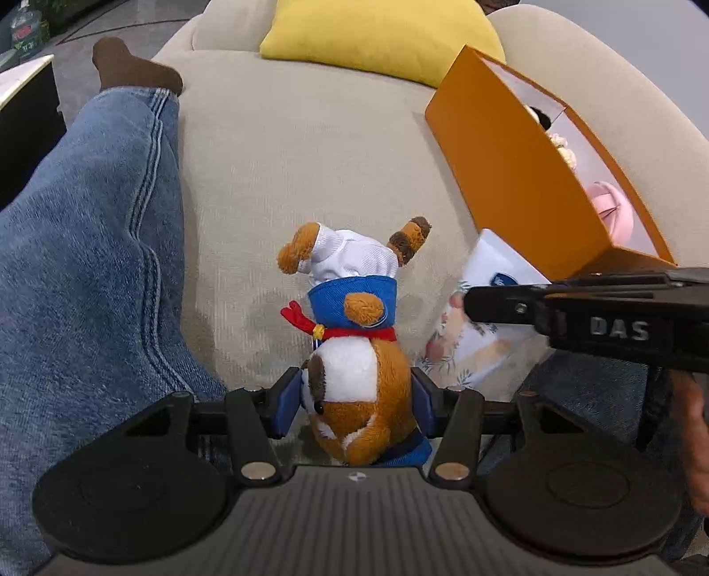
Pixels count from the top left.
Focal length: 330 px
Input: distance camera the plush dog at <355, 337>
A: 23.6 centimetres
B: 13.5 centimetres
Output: B: 13.5 centimetres
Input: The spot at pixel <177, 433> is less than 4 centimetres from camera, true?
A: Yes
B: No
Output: B: No
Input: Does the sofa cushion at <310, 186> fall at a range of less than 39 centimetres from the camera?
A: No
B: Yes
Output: B: Yes
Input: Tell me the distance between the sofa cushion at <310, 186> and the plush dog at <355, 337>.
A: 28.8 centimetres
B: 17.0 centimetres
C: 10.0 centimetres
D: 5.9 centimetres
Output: B: 17.0 centimetres
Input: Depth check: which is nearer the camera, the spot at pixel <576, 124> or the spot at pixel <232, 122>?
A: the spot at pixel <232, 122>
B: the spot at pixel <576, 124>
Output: A: the spot at pixel <232, 122>
